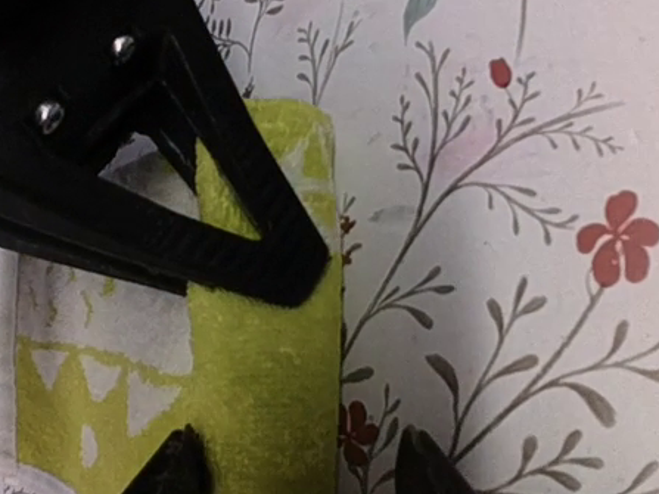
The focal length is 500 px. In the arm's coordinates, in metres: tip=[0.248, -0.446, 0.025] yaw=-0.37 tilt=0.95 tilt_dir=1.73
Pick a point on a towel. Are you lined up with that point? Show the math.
Towel: at (105, 363)
Spot straight below the gripper: (305, 451)
Error right in the picture ≈ -0.089 m
Error up in the picture ≈ 0.017 m
Picture right, in the arm's axes = (cos(yaw), sin(yaw)) = (cos(-0.37), sin(-0.37)) = (0.932, -0.362)
Picture up, in the arm's axes = (-sin(yaw), cos(yaw)) = (0.362, 0.932)
Move = error right × picture right + error up × picture up = -0.089 × (0.932, -0.362) + 0.017 × (0.362, 0.932) = (-0.077, 0.048) m
Target = tip + move = (0.248, -0.446) + (-0.077, 0.048) = (0.171, -0.398) m
Distance to move = √((-0.077)² + 0.048²) = 0.091 m
Lined up (within 0.02 m)? 0.091 ≥ 0.02, so no
